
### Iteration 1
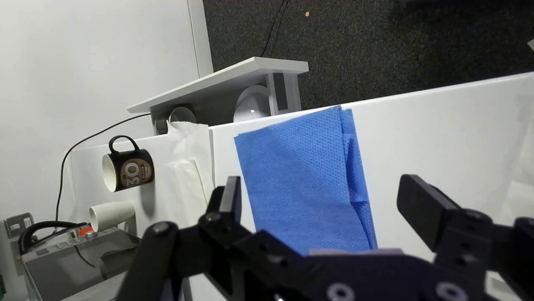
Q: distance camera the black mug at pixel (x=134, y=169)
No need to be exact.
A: 655mm
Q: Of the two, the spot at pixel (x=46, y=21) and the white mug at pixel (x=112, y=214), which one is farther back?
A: The spot at pixel (x=46, y=21)

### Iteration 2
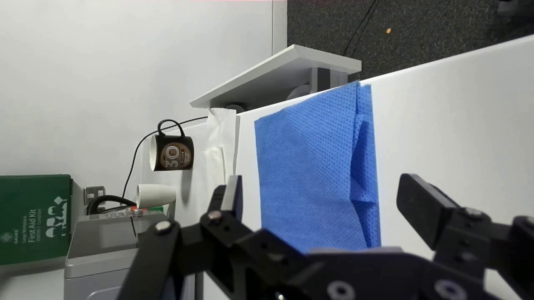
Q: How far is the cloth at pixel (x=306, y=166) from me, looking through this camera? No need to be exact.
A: 311mm
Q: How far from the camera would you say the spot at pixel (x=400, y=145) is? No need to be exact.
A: 230mm
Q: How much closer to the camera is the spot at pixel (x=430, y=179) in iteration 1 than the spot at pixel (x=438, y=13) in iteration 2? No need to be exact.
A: 804mm
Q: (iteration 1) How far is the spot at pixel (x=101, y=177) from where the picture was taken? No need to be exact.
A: 979mm
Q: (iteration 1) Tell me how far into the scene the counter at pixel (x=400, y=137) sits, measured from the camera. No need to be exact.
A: 292mm
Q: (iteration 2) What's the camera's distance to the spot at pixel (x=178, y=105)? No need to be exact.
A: 1572mm
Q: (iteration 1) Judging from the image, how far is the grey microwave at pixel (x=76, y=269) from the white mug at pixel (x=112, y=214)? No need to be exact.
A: 157mm
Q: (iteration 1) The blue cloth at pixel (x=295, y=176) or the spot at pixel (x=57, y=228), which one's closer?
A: The blue cloth at pixel (x=295, y=176)
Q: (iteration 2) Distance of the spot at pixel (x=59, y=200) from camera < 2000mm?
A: Yep
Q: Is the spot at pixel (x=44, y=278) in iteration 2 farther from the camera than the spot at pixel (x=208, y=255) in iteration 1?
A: Yep
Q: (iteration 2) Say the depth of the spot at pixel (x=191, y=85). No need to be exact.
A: 1610mm
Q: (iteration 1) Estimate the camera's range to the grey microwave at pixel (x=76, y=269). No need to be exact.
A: 640mm
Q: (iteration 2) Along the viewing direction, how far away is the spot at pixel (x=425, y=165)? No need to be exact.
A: 213mm
